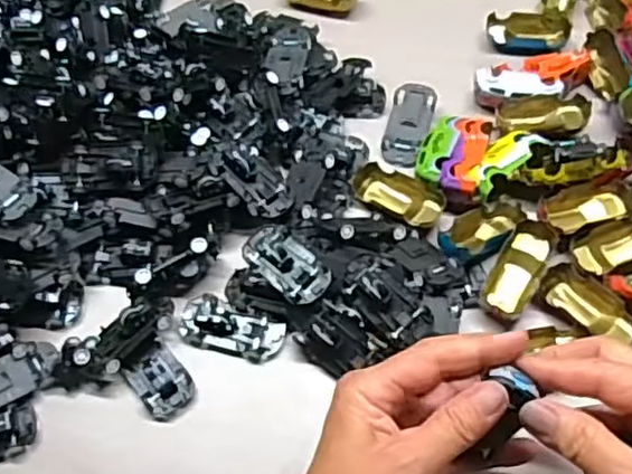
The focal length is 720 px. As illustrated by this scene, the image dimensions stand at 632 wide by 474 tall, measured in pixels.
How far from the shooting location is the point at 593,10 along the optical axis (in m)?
0.592

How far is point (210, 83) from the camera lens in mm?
521

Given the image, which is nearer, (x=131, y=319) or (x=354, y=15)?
(x=131, y=319)

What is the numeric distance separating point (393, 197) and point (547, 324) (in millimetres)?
135

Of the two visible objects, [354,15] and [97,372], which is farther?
[354,15]

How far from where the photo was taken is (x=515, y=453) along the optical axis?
0.375 metres

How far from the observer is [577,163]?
466mm

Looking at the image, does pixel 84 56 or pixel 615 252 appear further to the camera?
pixel 84 56

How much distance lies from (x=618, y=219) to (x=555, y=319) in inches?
3.33

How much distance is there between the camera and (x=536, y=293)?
0.441m

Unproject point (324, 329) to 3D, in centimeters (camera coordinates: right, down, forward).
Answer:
(0.5, 5.4, 42.4)

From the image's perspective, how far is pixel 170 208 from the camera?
461 millimetres

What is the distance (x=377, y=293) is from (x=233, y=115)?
0.180 metres

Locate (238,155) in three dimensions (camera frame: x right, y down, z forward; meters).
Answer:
(-0.050, -0.052, 0.467)

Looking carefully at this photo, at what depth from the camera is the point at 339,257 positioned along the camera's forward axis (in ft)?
1.456

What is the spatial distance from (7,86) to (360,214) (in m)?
0.257

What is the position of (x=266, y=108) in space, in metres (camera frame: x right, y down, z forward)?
(-0.035, -0.090, 0.507)

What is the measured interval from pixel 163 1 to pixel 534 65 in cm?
31.0

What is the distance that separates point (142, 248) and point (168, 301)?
4.1 centimetres

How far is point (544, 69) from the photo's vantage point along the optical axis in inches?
20.61

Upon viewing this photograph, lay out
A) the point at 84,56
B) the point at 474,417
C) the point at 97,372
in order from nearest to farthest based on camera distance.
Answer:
the point at 474,417
the point at 97,372
the point at 84,56

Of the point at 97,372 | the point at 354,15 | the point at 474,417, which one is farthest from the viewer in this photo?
the point at 354,15

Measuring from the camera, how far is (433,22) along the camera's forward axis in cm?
59.2
